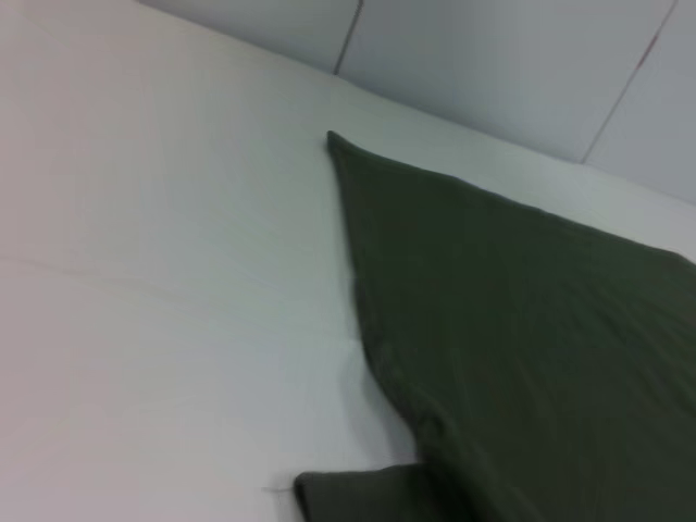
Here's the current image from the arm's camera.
(1) Find the difference in distance from the camera, the point at 147,86 versus the point at 15,400.
Solution: roughly 32.7 centimeters
(2) Which is more close to camera, the point at 464,473 or the point at 523,307?
Solution: the point at 464,473
(3) Verify: the point at 49,293 has smaller depth from the camera than the shirt at 522,327. (Y/N)
Solution: Y
(4) So how far away from us is the point at 563,115 in this picture?
Solution: roughly 91.7 centimeters
(5) Guess how far the point at 305,415 is from the lens.
Solution: roughly 29.8 centimeters
(6) What distance separates the point at 305,415 from the shirt at 522,327?
Solution: roughly 20.9 centimeters
